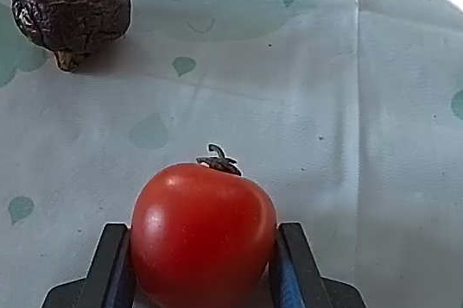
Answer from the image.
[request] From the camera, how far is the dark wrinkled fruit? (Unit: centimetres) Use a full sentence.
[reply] From the lens, the dark wrinkled fruit is about 15.2cm away.
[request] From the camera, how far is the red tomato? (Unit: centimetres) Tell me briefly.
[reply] From the lens, the red tomato is about 10.3cm away.
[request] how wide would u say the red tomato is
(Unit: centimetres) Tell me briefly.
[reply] In reality, the red tomato is 3.3cm wide.
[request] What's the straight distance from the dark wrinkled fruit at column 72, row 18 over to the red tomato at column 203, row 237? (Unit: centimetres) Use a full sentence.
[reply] The vector from the dark wrinkled fruit to the red tomato has a length of 8.1cm.
